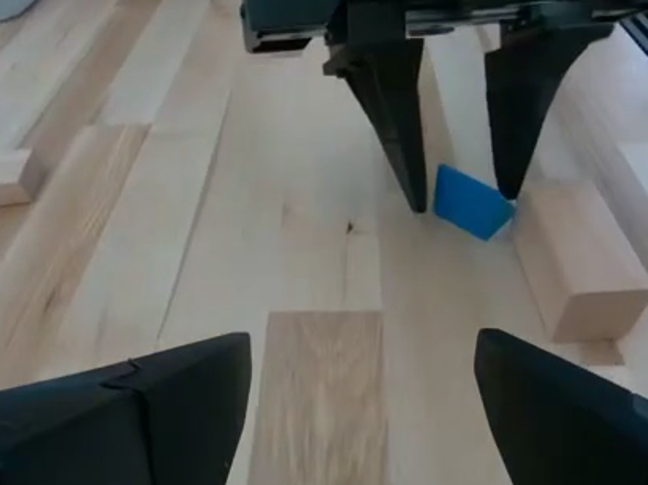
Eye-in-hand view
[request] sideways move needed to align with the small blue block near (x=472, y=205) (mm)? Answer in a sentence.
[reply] Lining my fingers up with the small blue block near (x=472, y=205) takes a sideways move of 61 mm right.
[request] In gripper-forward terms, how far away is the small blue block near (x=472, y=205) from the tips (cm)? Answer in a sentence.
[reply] Projected onto the approach axis, the distance from the fingertips to the small blue block near (x=472, y=205) comes to 13 cm.
